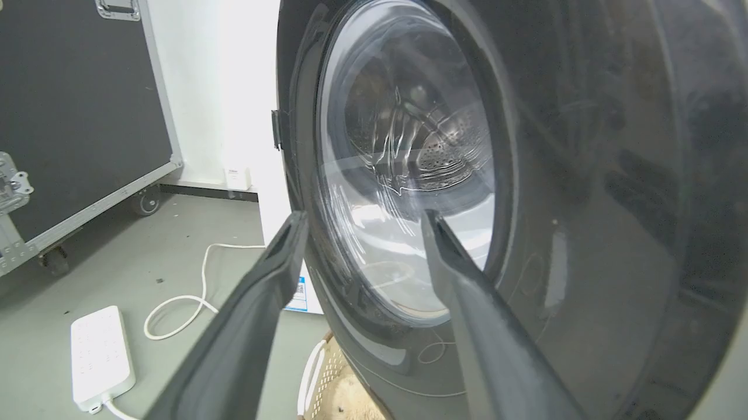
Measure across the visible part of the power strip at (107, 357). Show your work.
Real size ≈ 10.9 cm
Endpoints: (72, 366), (128, 353)
Apparent size = √((128 − 72)² + (366 − 353)²) = 57 px
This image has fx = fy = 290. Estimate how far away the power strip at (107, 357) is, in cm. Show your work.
Depth = focal length × real size ÷ apparent size = 290 × 10.9 ÷ 57 = 55.5 cm
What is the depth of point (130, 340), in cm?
62.2
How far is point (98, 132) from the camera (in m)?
0.793
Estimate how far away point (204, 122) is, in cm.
106.8
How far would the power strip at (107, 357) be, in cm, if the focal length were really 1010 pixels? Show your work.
Depth = focal length × real size ÷ apparent size = 1010 × 10.9 ÷ 57 = 193.1 cm
